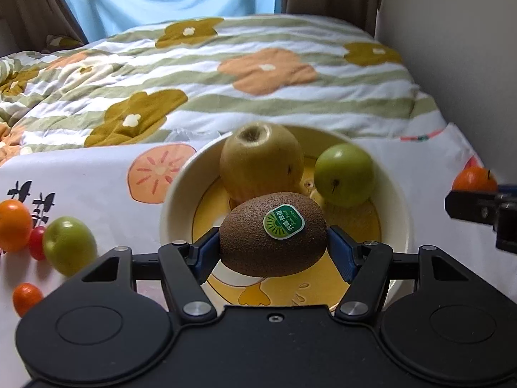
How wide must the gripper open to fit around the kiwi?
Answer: Roughly 55 millimeters.
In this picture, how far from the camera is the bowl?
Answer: Roughly 214 millimeters.
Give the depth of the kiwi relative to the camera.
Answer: Roughly 127 millimeters.
